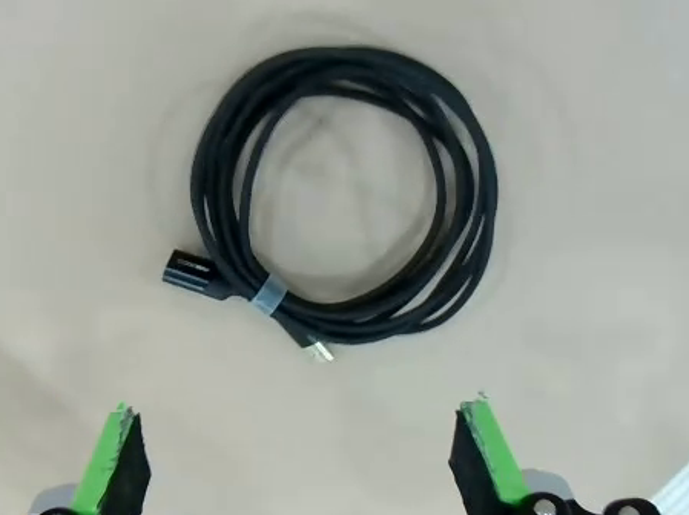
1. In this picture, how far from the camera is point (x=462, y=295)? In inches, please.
10.5 inches, roughly.
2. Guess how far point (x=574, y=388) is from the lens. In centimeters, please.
That's 30.0 centimeters.
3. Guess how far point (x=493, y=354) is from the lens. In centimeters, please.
Maybe 28.7 centimeters.
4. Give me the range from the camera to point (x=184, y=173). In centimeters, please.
I'd say 24.5 centimeters.
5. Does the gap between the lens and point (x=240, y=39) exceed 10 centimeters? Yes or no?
Yes
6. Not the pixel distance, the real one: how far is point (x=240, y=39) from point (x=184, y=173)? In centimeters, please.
Roughly 6.6 centimeters in a straight line.
